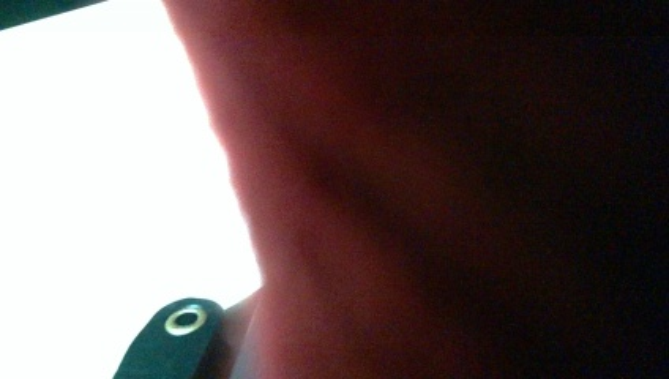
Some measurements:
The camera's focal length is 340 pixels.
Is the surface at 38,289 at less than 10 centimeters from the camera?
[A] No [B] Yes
A
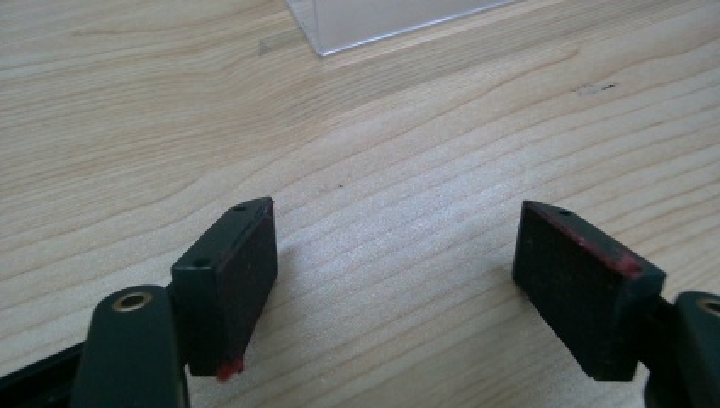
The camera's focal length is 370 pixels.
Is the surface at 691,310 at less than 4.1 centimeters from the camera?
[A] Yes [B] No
B
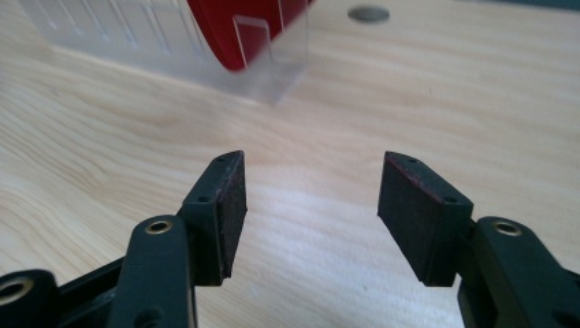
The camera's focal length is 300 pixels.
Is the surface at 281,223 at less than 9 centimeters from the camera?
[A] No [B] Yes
A
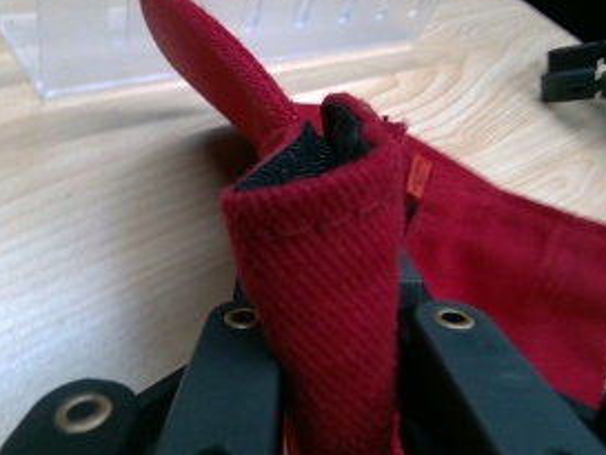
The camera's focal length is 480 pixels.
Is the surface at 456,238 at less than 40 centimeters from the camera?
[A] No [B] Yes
B
